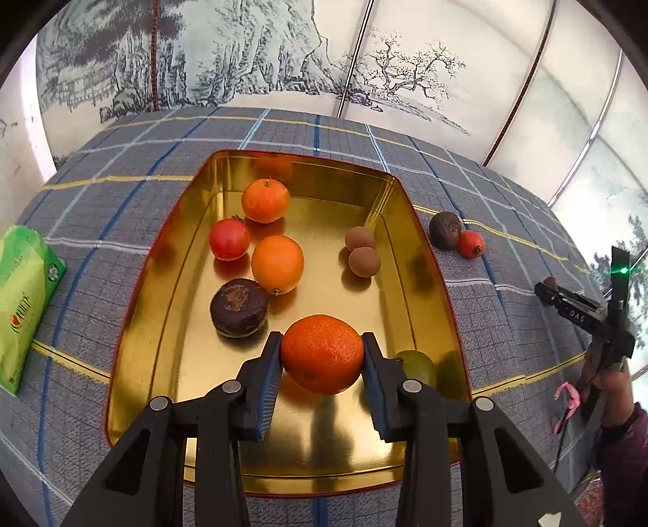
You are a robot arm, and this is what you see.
Q1. In a left-right flipped copy of this picture, which side would the dark purple fruit at pixel (239, 307) be on relative to the small red fruit at pixel (471, 244), right or left?
A1. right

Q2. If someone pokes the left side of the dark purple fruit at pixel (239, 307) from the camera's perspective, does it slide farther or closer with respect to the small red fruit at pixel (471, 244)?
A2. closer

Q3. If the camera's far clipping plane were pulled steadily inward, which of the dark purple fruit at pixel (239, 307) or the small red fruit at pixel (471, 244) would get clipped first?
A3. the small red fruit

